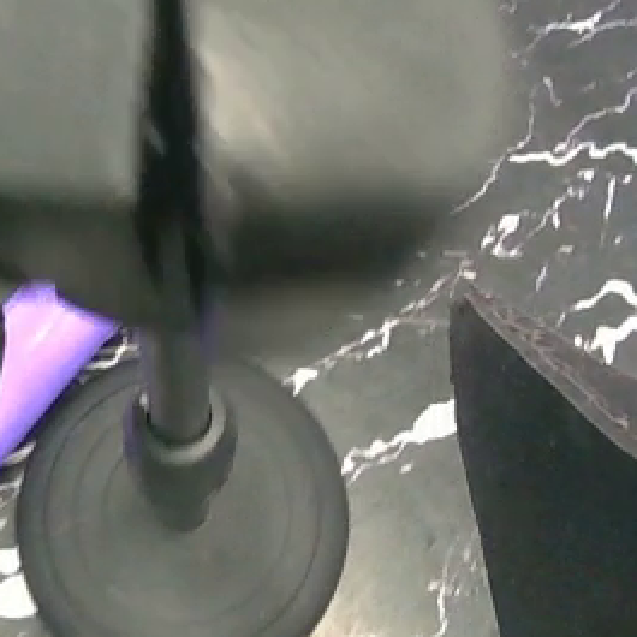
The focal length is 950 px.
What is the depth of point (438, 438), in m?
0.332
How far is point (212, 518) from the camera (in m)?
0.317
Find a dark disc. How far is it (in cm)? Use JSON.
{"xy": [171, 616], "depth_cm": 30.3}
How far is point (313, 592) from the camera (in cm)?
30.8
